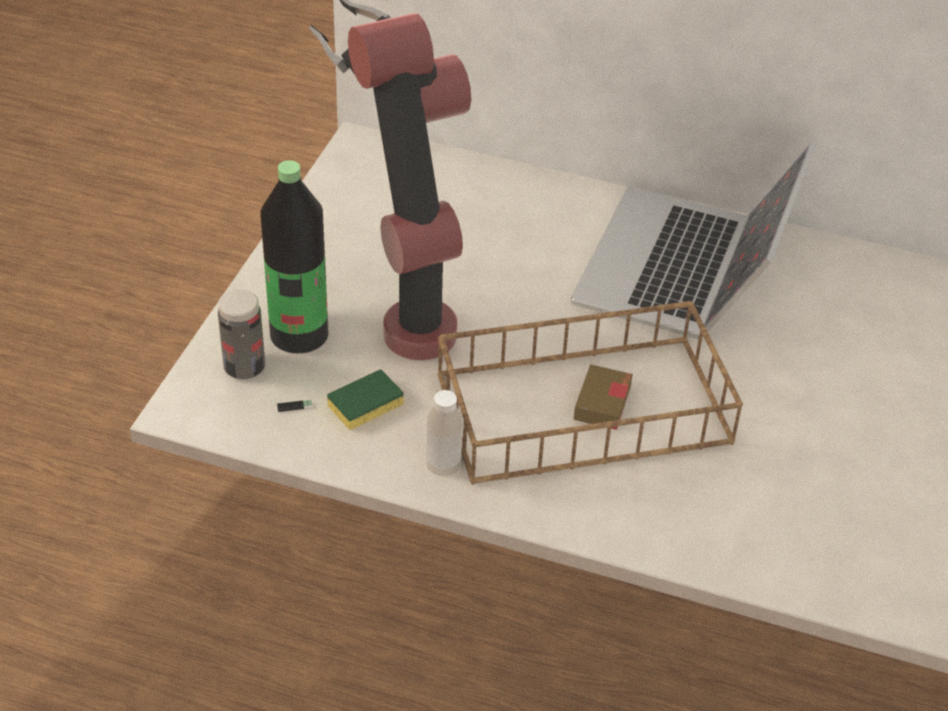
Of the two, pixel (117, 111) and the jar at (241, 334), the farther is pixel (117, 111).
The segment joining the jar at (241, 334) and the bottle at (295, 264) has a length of 13 cm.
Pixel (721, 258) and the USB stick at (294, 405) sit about 74 cm from each other.
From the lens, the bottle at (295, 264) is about 219 cm away.
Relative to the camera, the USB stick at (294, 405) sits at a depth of 222 cm.
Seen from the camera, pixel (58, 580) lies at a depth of 276 cm.
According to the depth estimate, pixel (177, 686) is 261 cm from the camera.
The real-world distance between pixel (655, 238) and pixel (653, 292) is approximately 13 cm.
